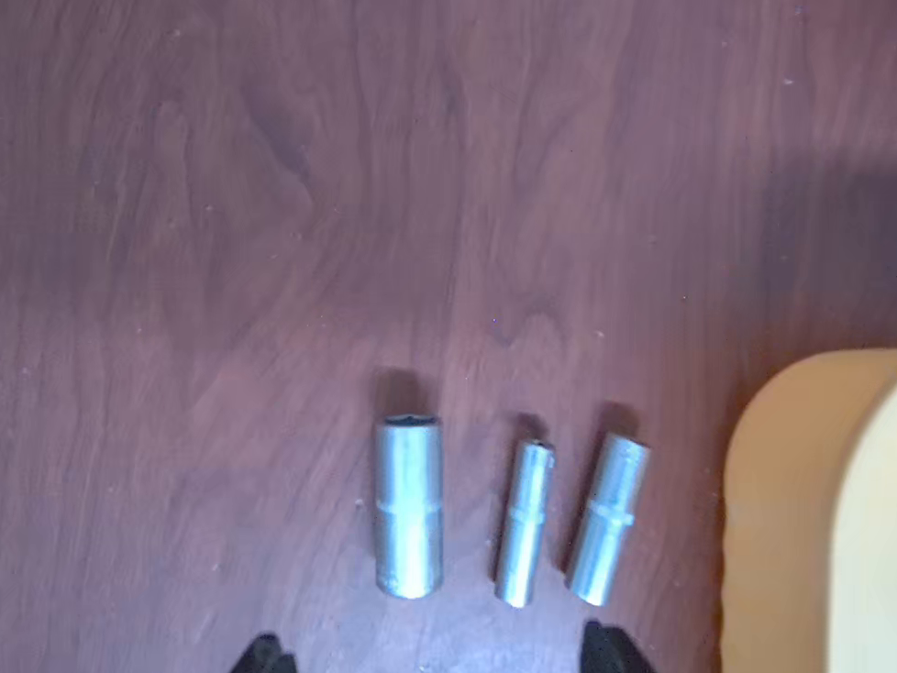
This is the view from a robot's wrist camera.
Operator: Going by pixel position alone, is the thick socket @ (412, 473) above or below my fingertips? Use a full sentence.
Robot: In the shot, the thick socket @ (412, 473) is above the fingertips.
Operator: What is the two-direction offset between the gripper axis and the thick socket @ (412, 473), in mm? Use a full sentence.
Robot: The alignment correction needed for the thick socket @ (412, 473) in the gripper's own frame is 10 millimeters left and 34 millimeters down.
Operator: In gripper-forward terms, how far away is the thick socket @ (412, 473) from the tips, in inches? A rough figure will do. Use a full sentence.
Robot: Along the gripper's pointing direction, the thick socket @ (412, 473) lies ahead of the fingertips by 3 inches.
